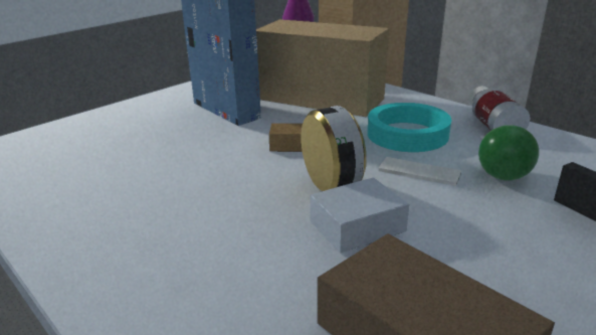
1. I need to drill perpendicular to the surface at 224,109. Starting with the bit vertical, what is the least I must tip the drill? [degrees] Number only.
90
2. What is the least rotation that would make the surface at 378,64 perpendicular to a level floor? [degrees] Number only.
0
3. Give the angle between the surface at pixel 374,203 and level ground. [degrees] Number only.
0
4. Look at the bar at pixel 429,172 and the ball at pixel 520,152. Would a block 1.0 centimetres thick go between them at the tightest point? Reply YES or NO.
YES
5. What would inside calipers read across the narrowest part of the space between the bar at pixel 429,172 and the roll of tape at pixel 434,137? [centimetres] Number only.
2.7
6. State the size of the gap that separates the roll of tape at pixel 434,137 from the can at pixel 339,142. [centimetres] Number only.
8.3
